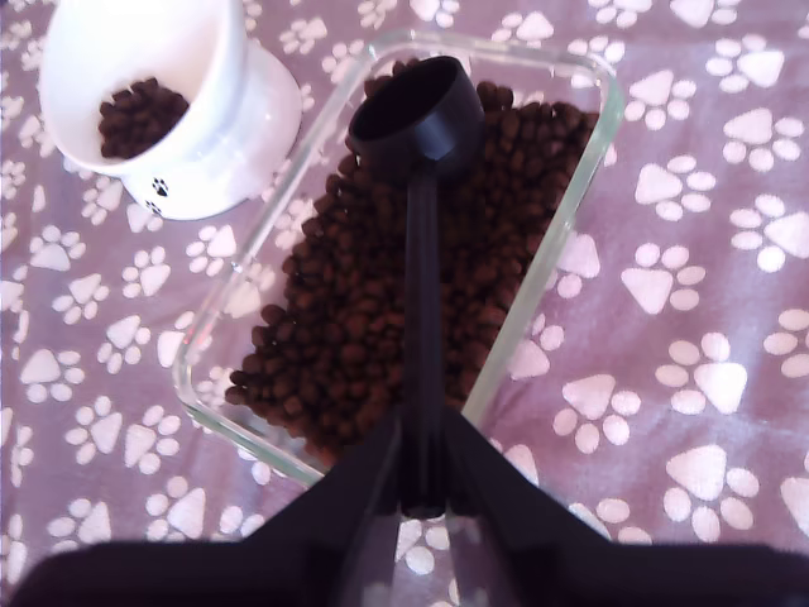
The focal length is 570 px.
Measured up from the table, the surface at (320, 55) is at 0.000 m.
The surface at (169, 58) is 0.042 m above the table.
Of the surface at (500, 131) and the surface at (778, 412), the surface at (500, 131) is higher.
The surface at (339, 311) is 0.032 m above the table.
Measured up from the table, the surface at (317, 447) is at 0.048 m.
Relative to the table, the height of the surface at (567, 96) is 0.040 m.
